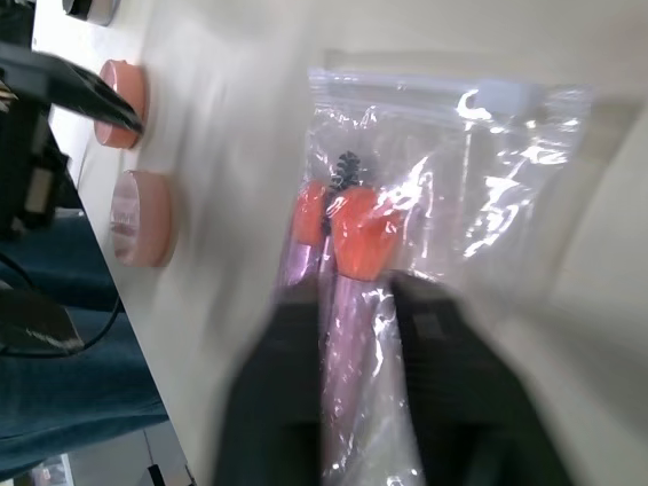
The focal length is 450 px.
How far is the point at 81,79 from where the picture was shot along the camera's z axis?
0.185 meters

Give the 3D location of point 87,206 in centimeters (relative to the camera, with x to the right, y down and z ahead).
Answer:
(-19.7, -3.0, 37.3)

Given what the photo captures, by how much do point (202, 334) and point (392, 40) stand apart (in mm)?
152

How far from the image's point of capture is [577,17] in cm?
8.9

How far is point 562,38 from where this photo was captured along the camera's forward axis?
0.091m

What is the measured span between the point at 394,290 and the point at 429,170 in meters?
0.031

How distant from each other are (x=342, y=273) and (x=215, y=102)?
4.86 inches

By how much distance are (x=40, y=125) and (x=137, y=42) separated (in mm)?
136

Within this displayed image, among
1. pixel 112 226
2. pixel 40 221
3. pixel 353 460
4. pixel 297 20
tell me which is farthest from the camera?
pixel 112 226

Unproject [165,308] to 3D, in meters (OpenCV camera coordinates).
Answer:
(-0.087, 0.036, 0.246)

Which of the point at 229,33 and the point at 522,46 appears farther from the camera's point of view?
the point at 229,33

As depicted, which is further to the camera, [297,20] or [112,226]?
[112,226]

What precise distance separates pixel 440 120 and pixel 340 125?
36 mm

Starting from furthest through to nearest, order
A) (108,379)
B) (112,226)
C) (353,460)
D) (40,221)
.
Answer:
(108,379)
(112,226)
(40,221)
(353,460)

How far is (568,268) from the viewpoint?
9.0 centimetres

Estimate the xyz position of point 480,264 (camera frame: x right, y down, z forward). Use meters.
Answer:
(0.035, 0.005, 0.102)

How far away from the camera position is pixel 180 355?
231 millimetres

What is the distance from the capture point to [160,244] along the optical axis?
0.242 m

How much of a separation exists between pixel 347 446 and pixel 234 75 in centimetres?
15.2

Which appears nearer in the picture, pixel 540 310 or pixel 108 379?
pixel 540 310

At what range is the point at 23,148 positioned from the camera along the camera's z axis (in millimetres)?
177

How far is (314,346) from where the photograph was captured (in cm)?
7.0

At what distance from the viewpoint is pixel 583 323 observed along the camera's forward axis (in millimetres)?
87
